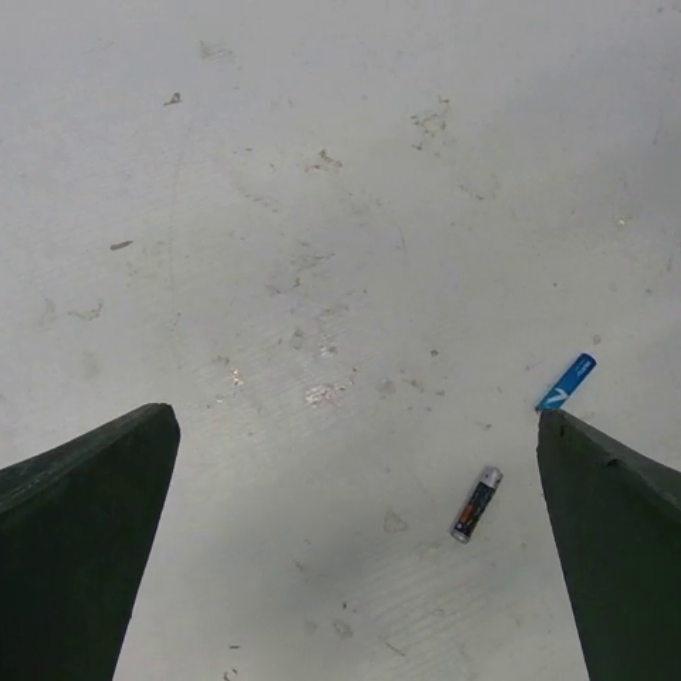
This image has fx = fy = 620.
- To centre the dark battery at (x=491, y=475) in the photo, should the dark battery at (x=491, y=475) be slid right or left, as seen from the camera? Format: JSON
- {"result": "left"}
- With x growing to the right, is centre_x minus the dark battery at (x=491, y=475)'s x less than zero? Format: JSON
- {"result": "yes"}
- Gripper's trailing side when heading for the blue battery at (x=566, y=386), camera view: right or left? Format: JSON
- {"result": "left"}
